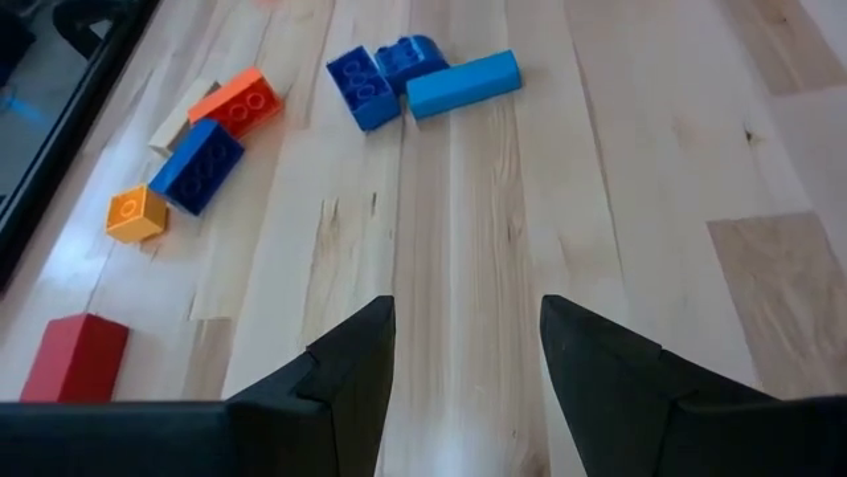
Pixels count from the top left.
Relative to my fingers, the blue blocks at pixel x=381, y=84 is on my left.
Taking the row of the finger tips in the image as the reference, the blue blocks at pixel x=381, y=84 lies above it.
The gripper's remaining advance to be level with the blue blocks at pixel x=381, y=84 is 9 inches.
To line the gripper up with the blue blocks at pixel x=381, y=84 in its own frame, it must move 2 inches up.
